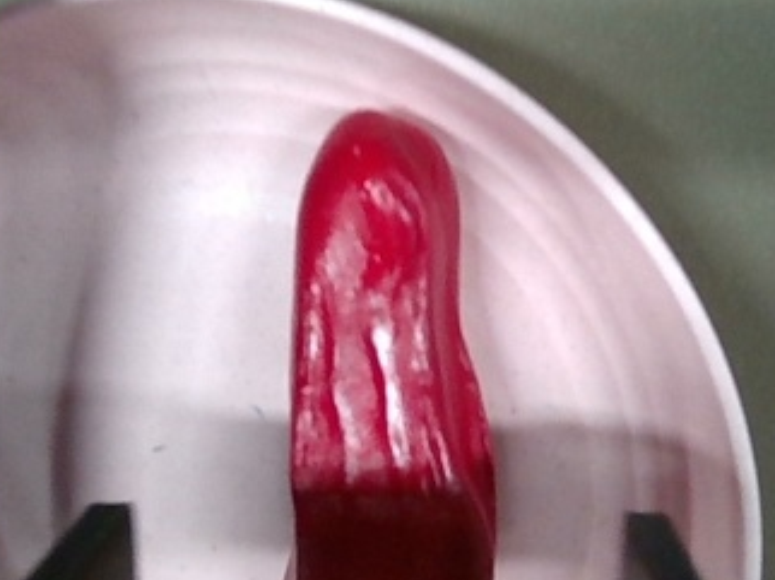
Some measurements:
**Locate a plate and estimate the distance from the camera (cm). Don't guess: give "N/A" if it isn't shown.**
(600, 261), 16 cm

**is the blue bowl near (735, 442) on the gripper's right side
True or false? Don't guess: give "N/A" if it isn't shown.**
N/A

